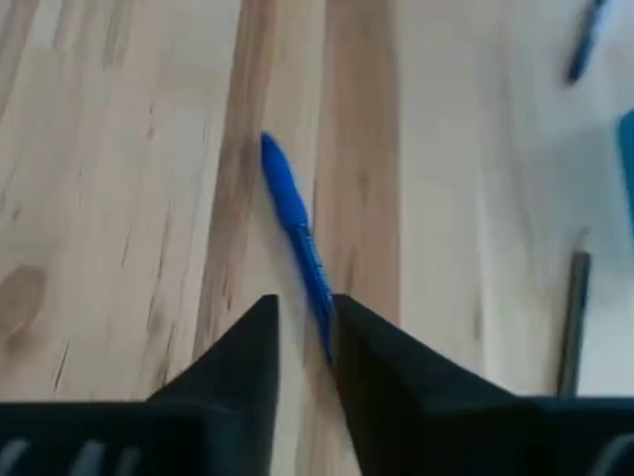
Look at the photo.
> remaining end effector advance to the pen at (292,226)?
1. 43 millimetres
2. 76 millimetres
2
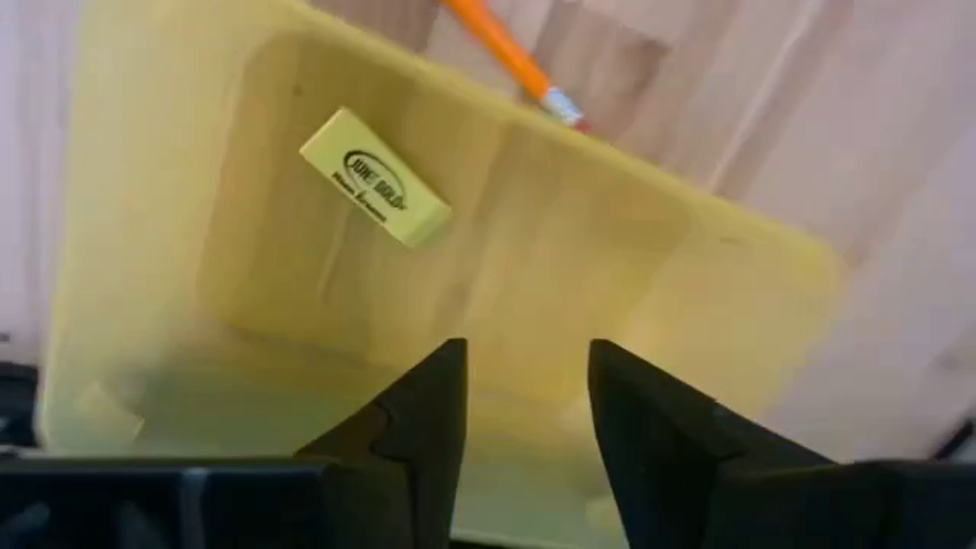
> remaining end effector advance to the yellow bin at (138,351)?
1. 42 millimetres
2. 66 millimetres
2
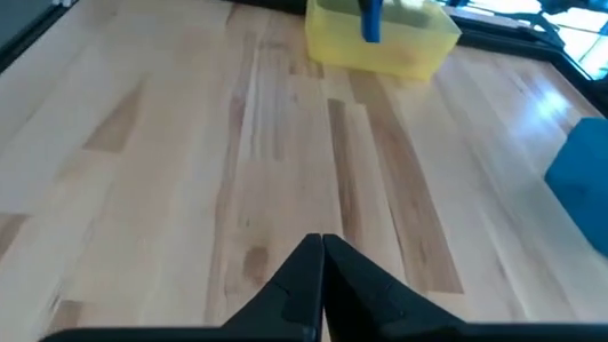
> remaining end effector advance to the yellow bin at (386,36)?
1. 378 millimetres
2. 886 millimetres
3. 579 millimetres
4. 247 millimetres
1
